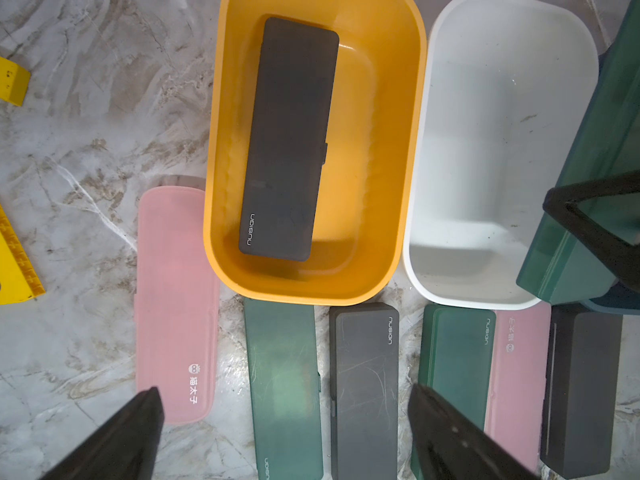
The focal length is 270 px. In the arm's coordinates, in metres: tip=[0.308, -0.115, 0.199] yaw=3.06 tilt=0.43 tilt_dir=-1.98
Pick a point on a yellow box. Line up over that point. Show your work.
Yellow box: pixel (0, 74)
Where the gripper would land: (259, 289)
Offset right in the picture ≈ -0.213 m
Offset up in the picture ≈ 0.181 m
Picture right, in the arm's axes = (cos(yaw), sin(yaw)) = (cos(3.06), sin(3.06)) = (-0.997, 0.082)
Picture up, in the arm's axes = (-sin(yaw), cos(yaw)) = (-0.082, -0.997)
Move = offset right · picture right + offset up · picture up = -0.213 · (-0.997, 0.082) + 0.181 · (-0.082, -0.997) = (0.198, -0.198) m
New position = tip + move = (0.308, -0.115) + (0.198, -0.198) = (0.506, -0.313) m
Length of the move = √(0.198² + (-0.198)²) = 0.280 m
Lined up before moving (within 0.02 m)? 0.280 ≥ 0.02, so no
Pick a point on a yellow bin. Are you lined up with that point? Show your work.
Yellow bin: pixel (350, 267)
Where the gripper would land: (259, 289)
Offset right in the picture ≈ 0.091 m
Offset up in the picture ≈ 0.021 m
Picture right, in the arm's axes = (cos(yaw), sin(yaw)) = (cos(3.06), sin(3.06)) = (-0.997, 0.082)
Picture up, in the arm's axes = (-sin(yaw), cos(yaw)) = (-0.082, -0.997)
Move = offset right · picture right + offset up · picture up = 0.091 · (-0.997, 0.082) + 0.021 · (-0.082, -0.997) = (-0.092, -0.013) m
New position = tip + move = (0.308, -0.115) + (-0.092, -0.013) = (0.216, -0.128) m
Length of the move = √((-0.092)² + (-0.013)²) = 0.093 m
Lined up (within 0.02 m)? 0.093 ≥ 0.02, so no
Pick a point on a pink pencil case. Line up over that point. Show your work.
Pink pencil case: pixel (179, 284)
Where the gripper would land: (259, 289)
Offset right in the picture ≈ -0.076 m
Offset up in the picture ≈ 0.011 m
Picture right, in the arm's axes = (cos(yaw), sin(yaw)) = (cos(3.06), sin(3.06)) = (-0.997, 0.082)
Picture up, in the arm's axes = (-sin(yaw), cos(yaw)) = (-0.082, -0.997)
Move = offset right · picture right + offset up · picture up = -0.076 · (-0.997, 0.082) + 0.011 · (-0.082, -0.997) = (0.075, -0.017) m
New position = tip + move = (0.308, -0.115) + (0.075, -0.017) = (0.383, -0.132) m
Length of the move = √(0.075² + (-0.017)²) = 0.077 m
Lined up before moving (within 0.02 m)? 0.077 ≥ 0.02, so no
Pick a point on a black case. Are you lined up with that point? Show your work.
Black case: pixel (299, 49)
Where the gripper would land: (259, 289)
Offset right in the picture ≈ 0.034 m
Offset up in the picture ≈ 0.204 m
Picture right, in the arm's axes = (cos(yaw), sin(yaw)) = (cos(3.06), sin(3.06)) = (-0.997, 0.082)
Picture up, in the arm's axes = (-sin(yaw), cos(yaw)) = (-0.082, -0.997)
Move = offset right · picture right + offset up · picture up = 0.034 · (-0.997, 0.082) + 0.204 · (-0.082, -0.997) = (-0.051, -0.201) m
New position = tip + move = (0.308, -0.115) + (-0.051, -0.201) = (0.257, -0.316) m
Length of the move = √((-0.051)² + (-0.201)²) = 0.207 m
Lined up (within 0.02 m)? 0.207 ≥ 0.02, so no
